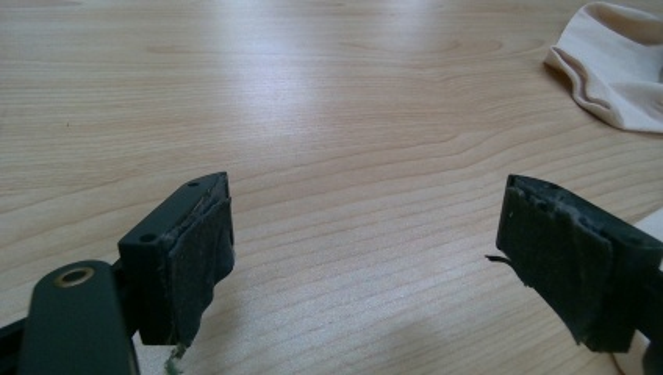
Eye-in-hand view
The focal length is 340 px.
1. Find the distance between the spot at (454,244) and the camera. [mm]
139 millimeters.
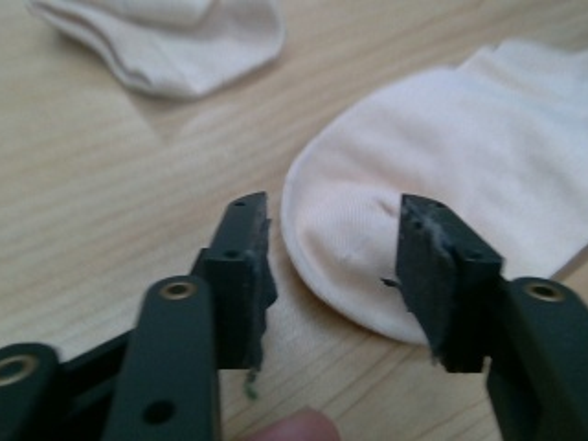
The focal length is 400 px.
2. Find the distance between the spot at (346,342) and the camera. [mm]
111 millimeters.
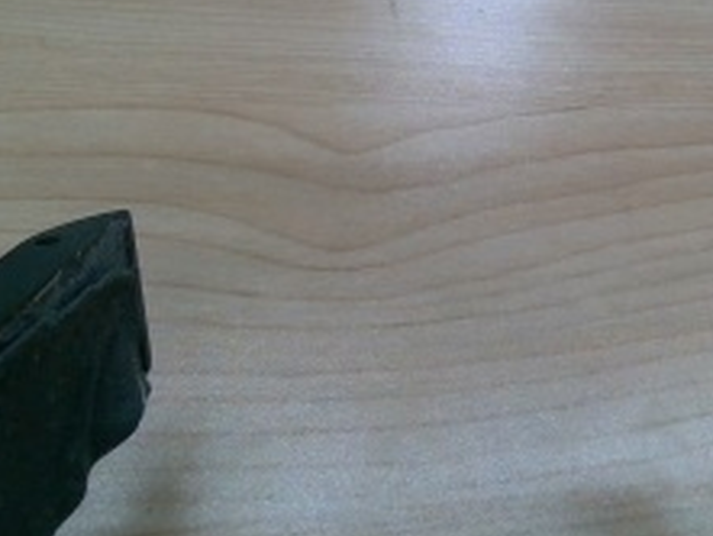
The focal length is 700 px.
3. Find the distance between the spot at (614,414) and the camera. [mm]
118 millimeters.
